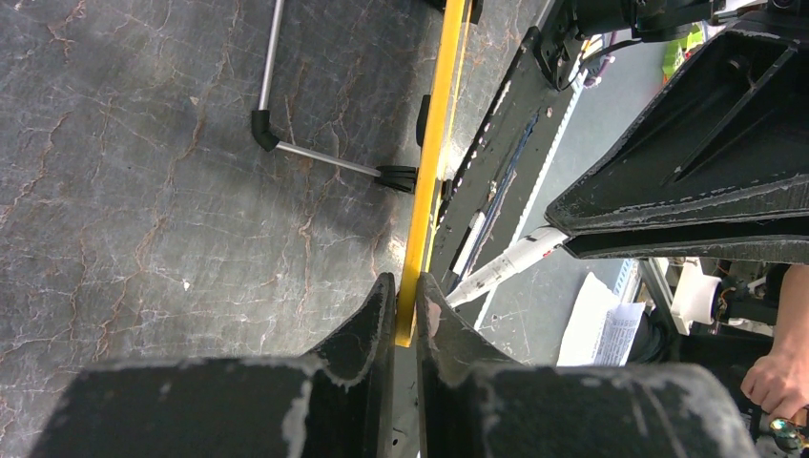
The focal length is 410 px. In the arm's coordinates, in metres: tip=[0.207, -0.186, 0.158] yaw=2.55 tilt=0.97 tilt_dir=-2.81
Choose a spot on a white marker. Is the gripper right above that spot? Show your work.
White marker: pixel (540, 242)
Spot straight below the gripper: (247, 231)
Gap right in the image ≈ 0.035 m
Gap up in the image ≈ 0.015 m, ignoring height (the point only appears below the landing spot because of the viewpoint)
Image right, in the arm's axes = (cos(yaw), sin(yaw)) = (cos(2.55), sin(2.55)) = (-0.830, 0.558)
Image up, in the arm's axes = (-sin(yaw), cos(yaw)) = (-0.558, -0.830)
Move = gap right · image right + gap up · image up = 0.035 · (-0.830, 0.558) + 0.015 · (-0.558, -0.830) = (-0.037, 0.007) m
Goal = tip + move = (0.207, -0.186) + (-0.037, 0.007) = (0.170, -0.179) m
Length of the move = √((-0.037)² + 0.007²) = 0.038 m
Lined up (within 0.02 m)? 0.038 ≥ 0.02, so no
